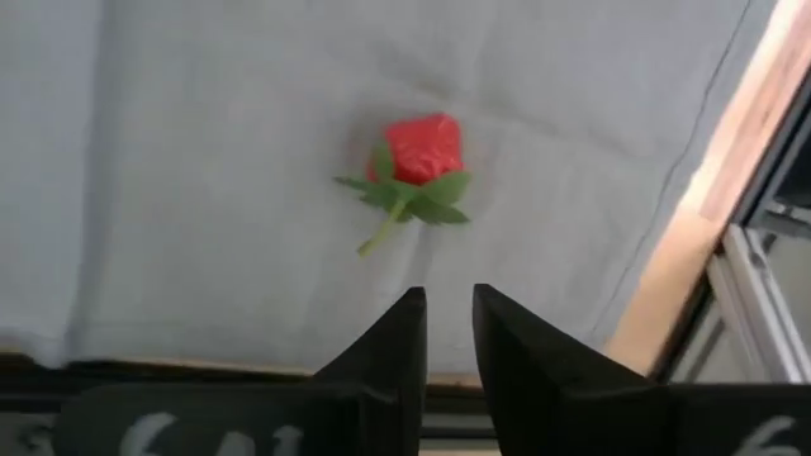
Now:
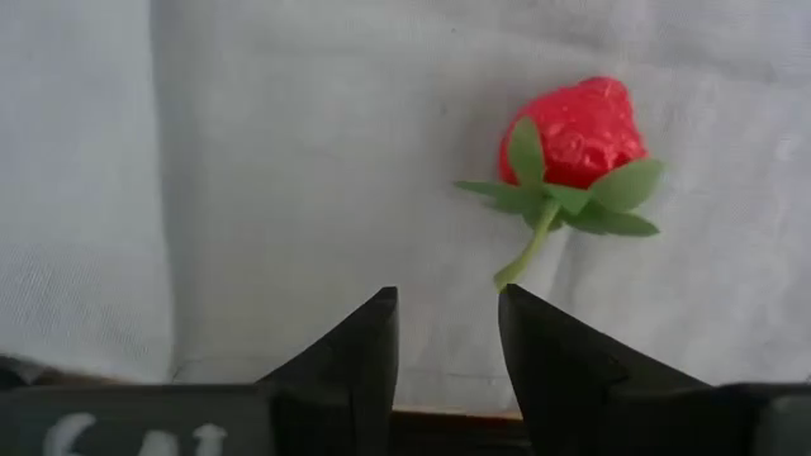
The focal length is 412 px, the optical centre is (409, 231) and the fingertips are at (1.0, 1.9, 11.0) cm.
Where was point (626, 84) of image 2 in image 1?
[460, 123]
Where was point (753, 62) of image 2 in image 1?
[543, 117]
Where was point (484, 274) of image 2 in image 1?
[354, 251]
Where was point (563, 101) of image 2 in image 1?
[410, 128]
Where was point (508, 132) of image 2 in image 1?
[374, 146]
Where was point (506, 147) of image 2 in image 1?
[372, 156]
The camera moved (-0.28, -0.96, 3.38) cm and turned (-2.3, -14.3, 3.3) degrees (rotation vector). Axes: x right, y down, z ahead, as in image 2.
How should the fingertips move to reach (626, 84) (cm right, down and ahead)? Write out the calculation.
In image 1: (460, 123)
Lens distortion: small
Without the rotation = (460, 123) rotated by (2.3, 14.3, -3.3) degrees = (564, 91)
Disparity in x = 564 - 626 = -62 px
Pixels from centre = 564 - 409 = 155 px
Depth = (focal length × move right - pixels from centre × move ahead) / disparity = (412 × (-0.28) - 155 × 3.38) / (-62) = (-115.36 - 523.9) / (-62) = -639.26 / (-62) = 10.3 cm
Right of the camera = (x - centre x) × depth / focal length = (626 - 409) × 10.3 / 412 = 5.4 cm
Down from the camera = (y - centre y) × depth / focal length = (84 - 231) × 10.3 / 412 = -3.7 cm
Offset = (right, down, depth) - fingertips = (5.4, -3.7, 10.3) - (1.0, 1.9, 11.0) = (4.4, -5.6, -0.7) cm
Between the fingers? no
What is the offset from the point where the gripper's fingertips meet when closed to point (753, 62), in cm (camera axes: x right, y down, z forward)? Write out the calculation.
In image 1: (543, 117)
Lens distortion: small
Without the rotation = (543, 117) rotated by (2.3, 14.3, -3.3) degrees = (664, 72)
Disparity in x = 664 - 753 = -89 px
Pixels from centre = 664 - 409 = 255 px
Depth = (focal length × move right - pixels from centre × move ahead) / disparity = (412 × (-0.28) - 255 × 3.38) / (-89) = (-115.36 - 861.9) / (-89) = -977.26 / (-89) = 11.0 cm
Right of the camera = (x - centre x) × depth / focal length = (753 - 409) × 11.0 / 412 = 9.2 cm
Down from the camera = (y - centre y) × depth / focal length = (62 - 231) × 11.0 / 412 = -4.5 cm
Offset = (right, down, depth) - fingertips = (9.2, -4.5, 11.0) - (1.0, 1.9, 11.0) = (8.2, -6.4, 0.0) cm
Between the fingers? no
